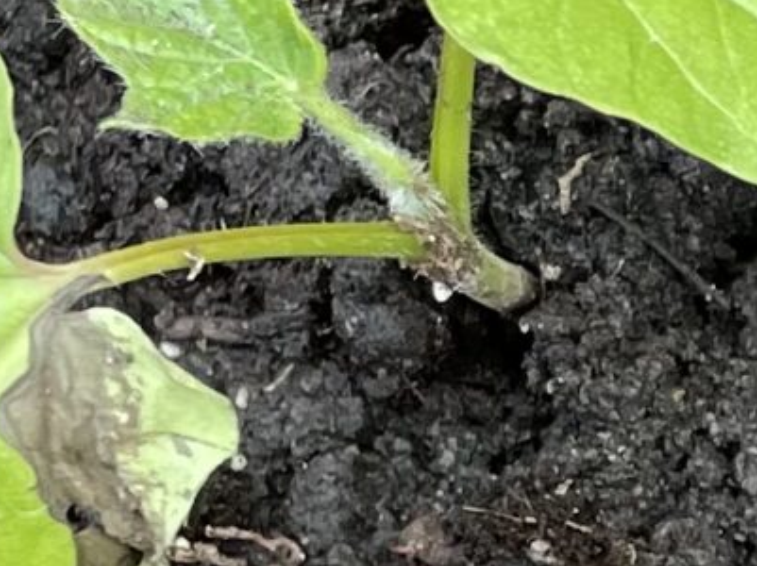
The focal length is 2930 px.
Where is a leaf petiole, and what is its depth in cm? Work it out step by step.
Location: (250, 249)
Edges: (65, 268), (425, 242)
Apparent size = sqrt((425 - 65)**2 + (268 - 242)**2) = 361 px
Actual size ~ 2.1 cm
Depth = focal length * actual size / apparent size = 2930 * 2.1 / 361 = 17.0 cm
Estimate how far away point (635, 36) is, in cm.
15.3
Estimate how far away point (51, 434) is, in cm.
16.6
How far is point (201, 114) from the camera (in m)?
0.164
